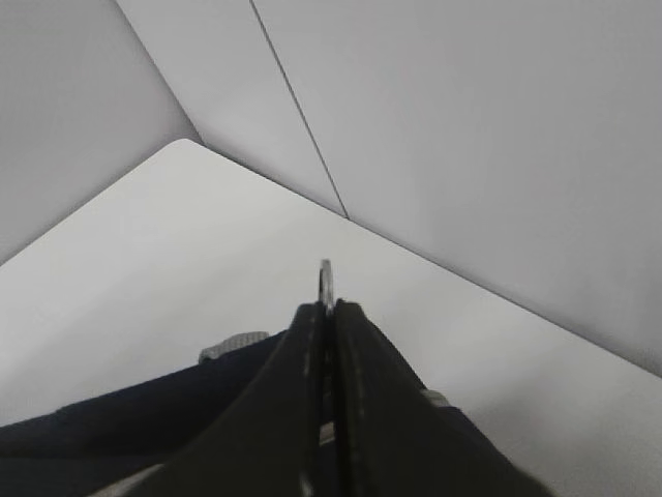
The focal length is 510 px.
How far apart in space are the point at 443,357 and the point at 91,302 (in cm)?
40.9

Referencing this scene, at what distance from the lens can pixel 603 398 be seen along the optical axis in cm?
29.2

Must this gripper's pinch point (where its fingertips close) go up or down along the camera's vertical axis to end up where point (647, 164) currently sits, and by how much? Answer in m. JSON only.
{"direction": "up", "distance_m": 0.052}

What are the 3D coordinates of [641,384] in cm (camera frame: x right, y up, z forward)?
(17.4, -8.7, 28.8)

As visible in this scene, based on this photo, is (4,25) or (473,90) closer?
(473,90)

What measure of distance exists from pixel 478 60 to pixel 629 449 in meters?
0.215

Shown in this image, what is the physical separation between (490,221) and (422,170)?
0.185ft

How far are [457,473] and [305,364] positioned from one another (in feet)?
0.115

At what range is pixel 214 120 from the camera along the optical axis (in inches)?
26.37

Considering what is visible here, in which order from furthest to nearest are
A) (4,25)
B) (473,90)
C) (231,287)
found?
(4,25) → (231,287) → (473,90)

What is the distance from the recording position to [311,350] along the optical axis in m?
0.092

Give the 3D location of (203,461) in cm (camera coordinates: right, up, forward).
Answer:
(-1.6, -2.8, 6.2)

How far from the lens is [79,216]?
0.741m

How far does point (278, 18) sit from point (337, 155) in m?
0.121

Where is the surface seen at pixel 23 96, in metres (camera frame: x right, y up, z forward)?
(-0.398, 0.171, 0.657)

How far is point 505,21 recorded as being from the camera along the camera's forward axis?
8.40 inches

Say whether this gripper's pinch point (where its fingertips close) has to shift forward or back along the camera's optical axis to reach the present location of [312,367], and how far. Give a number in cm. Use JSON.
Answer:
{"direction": "back", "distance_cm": 3.4}

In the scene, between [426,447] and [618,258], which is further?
[618,258]

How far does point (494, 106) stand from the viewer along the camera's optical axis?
0.250 m

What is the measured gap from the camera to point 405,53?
275 millimetres

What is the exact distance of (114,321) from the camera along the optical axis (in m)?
0.529

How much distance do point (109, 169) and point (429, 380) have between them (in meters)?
0.613

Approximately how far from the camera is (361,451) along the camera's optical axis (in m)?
0.064

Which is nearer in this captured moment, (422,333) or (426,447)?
(426,447)

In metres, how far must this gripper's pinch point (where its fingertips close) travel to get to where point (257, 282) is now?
0.373

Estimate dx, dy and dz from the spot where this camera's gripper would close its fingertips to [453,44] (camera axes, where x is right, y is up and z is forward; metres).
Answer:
(0.059, 0.114, 0.123)

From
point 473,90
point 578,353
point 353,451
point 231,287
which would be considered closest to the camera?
point 353,451
